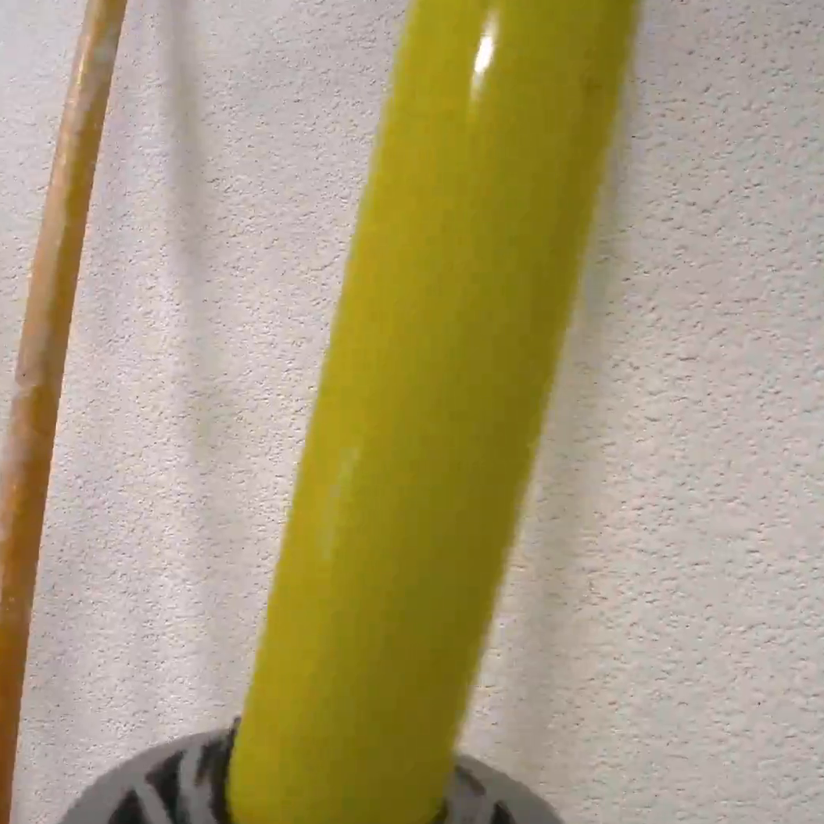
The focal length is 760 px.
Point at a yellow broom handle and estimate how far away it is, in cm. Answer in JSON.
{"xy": [515, 47], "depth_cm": 8.2}
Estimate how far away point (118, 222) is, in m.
0.506
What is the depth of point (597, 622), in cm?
35.2
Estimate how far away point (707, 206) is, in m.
0.322
